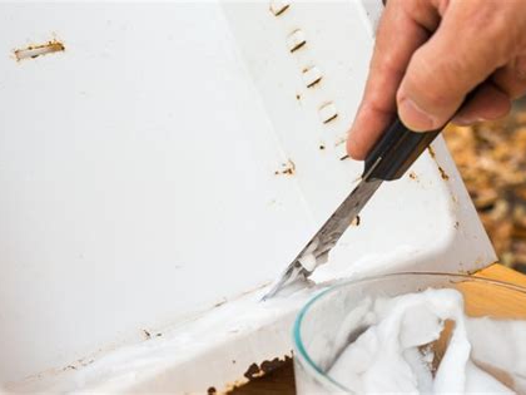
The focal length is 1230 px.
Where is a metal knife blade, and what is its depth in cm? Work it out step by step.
Position in the image: (326, 236)
Endpoints: (263, 300), (377, 178)
Apparent span = √((377 - 263)² + (300 - 178)²) = 167 px
Real span ≈ 7.0 cm
Depth = focal length · real span / apparent span = 1230 · 7.0 / 167 = 51.6 cm
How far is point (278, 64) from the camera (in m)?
0.611
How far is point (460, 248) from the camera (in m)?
0.563
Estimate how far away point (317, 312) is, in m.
0.458
